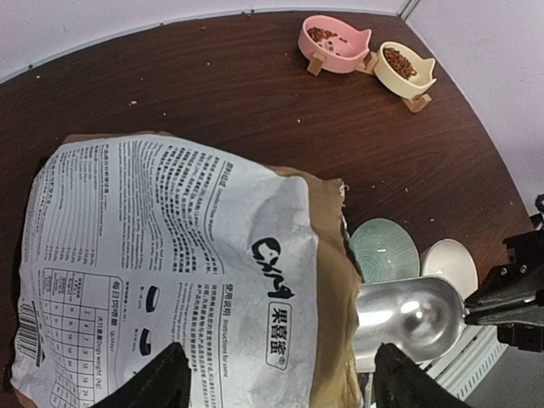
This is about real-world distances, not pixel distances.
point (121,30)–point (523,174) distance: 97.5 cm
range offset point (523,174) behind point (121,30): 15.3 cm
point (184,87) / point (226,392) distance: 40.0 cm
